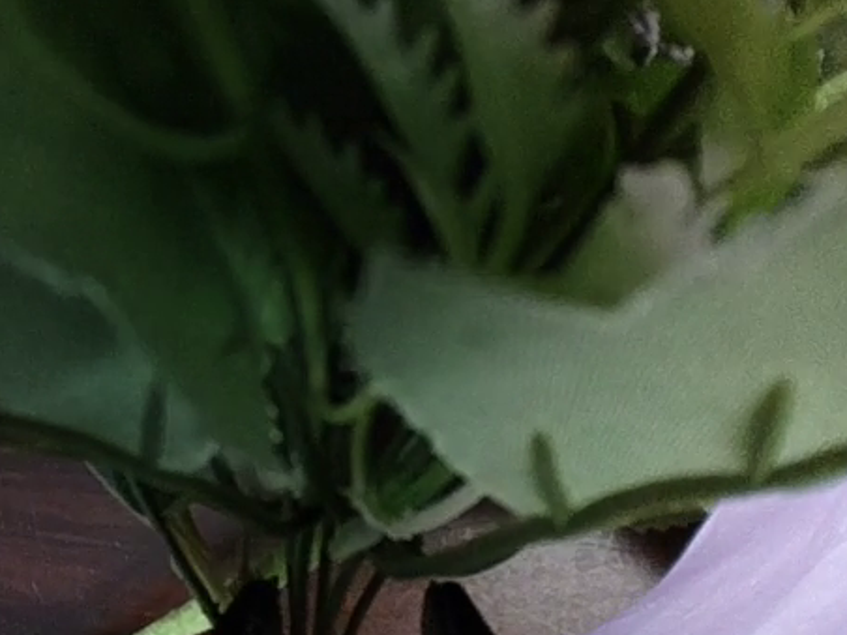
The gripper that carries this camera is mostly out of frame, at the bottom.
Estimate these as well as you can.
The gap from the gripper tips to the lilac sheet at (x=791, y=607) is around 10.5 cm.
